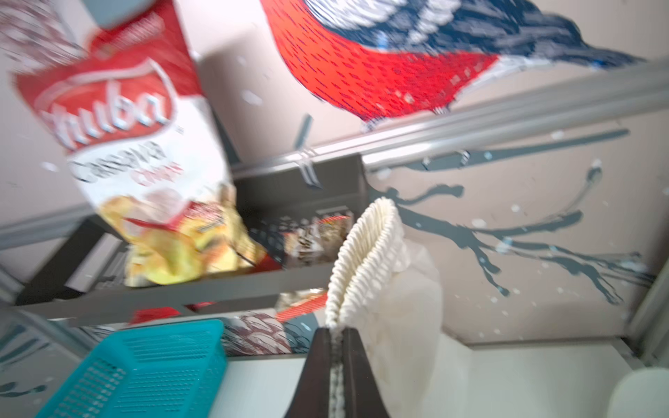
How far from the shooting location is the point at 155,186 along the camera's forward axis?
21.7 cm

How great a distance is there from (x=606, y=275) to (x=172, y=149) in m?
0.618

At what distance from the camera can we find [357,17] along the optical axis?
233mm

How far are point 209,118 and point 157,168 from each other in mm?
63

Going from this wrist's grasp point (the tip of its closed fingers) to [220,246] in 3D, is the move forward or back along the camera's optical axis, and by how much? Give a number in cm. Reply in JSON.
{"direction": "forward", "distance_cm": 13.1}

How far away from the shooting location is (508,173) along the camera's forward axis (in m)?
0.319

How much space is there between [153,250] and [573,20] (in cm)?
43.8

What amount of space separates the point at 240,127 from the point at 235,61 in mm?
70

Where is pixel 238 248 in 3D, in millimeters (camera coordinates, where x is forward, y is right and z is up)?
(226, -93, -38)

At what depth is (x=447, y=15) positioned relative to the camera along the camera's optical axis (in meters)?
0.225

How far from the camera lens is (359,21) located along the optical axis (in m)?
0.235

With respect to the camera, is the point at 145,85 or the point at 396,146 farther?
the point at 396,146

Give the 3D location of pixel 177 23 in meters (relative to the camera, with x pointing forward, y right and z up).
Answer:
(0.191, -0.129, 0.139)

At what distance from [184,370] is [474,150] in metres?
0.724

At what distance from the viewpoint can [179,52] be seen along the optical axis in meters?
0.191

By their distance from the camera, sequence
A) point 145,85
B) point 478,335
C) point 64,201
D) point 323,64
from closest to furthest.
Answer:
point 145,85 → point 323,64 → point 64,201 → point 478,335

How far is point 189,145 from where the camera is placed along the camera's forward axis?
0.698 feet

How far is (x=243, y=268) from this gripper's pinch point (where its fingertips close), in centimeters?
15.4

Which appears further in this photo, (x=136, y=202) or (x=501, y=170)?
(x=501, y=170)

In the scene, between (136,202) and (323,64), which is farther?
(323,64)

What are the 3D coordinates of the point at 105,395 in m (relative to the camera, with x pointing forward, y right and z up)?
(0.534, -0.524, -0.402)

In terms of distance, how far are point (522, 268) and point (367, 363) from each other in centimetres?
44.4

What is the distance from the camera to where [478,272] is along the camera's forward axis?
1.351 feet

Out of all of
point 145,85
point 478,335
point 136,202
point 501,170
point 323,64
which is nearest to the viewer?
point 145,85

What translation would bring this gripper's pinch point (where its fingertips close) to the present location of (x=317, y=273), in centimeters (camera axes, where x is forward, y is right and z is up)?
(9.6, -1.5, 0.0)

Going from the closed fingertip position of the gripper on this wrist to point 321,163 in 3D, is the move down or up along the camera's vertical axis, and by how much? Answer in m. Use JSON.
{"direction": "up", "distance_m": 0.097}

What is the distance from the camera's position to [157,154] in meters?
0.209
